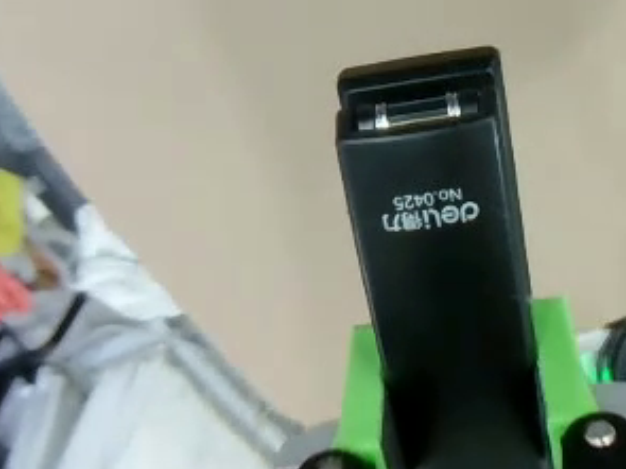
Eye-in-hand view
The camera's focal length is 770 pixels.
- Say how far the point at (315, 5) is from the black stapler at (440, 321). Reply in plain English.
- A string stretched from the point at (315, 5) to the black stapler at (440, 321) would measure 12.5 inches.
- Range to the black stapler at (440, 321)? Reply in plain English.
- From the lens, the black stapler at (440, 321) is about 5.2 inches away.
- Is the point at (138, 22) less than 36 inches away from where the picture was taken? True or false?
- True
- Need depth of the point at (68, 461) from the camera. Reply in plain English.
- The distance from the camera to the point at (68, 461) comes out to 64.1 inches.
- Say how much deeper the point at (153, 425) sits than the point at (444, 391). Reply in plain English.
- Seen from the camera, the point at (153, 425) lies further off than the point at (444, 391) by about 60.7 inches.
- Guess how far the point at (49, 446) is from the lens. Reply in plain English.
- The camera depth at the point at (49, 446) is 66.2 inches.
